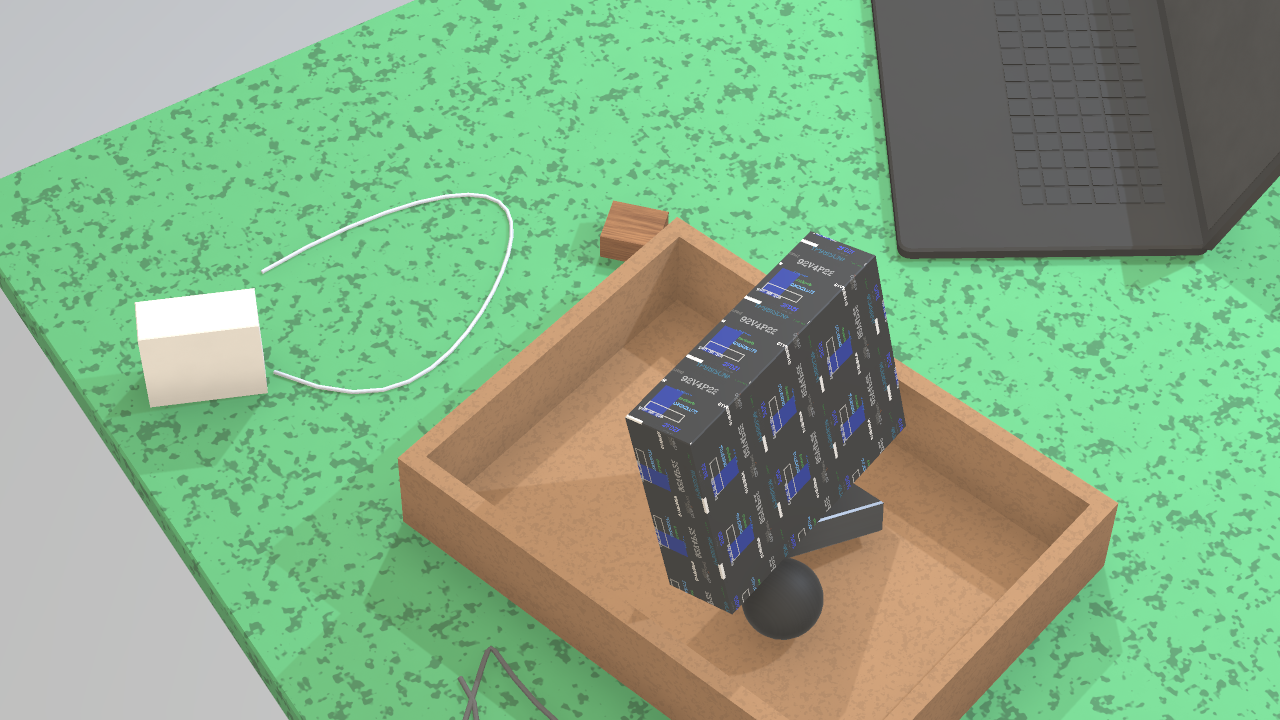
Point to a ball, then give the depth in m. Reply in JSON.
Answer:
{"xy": [785, 601], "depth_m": 2.016}

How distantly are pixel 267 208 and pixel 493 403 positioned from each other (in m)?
0.32

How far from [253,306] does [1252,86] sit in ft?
2.55

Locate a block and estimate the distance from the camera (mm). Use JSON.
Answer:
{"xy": [629, 229], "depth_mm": 2267}

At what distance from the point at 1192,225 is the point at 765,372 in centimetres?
51.1

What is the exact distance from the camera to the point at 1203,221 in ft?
7.51

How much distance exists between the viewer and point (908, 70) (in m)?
2.39

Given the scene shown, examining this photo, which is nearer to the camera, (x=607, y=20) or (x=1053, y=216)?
(x=1053, y=216)

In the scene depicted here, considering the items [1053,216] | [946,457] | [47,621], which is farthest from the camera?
[47,621]

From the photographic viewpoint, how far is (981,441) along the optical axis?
2087mm

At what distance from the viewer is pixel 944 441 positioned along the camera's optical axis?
211.9 cm

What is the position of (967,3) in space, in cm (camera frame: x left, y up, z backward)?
(-27.0, 29.4, -244.3)

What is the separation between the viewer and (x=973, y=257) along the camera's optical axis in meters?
2.28

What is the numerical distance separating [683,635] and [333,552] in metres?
0.26

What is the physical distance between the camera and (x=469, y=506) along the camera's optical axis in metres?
2.04

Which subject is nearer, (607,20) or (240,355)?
(240,355)

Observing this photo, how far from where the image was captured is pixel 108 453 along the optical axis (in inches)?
122.38

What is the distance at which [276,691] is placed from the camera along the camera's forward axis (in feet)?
6.70

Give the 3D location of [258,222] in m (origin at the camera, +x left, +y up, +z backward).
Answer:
(0.296, 0.107, -2.299)
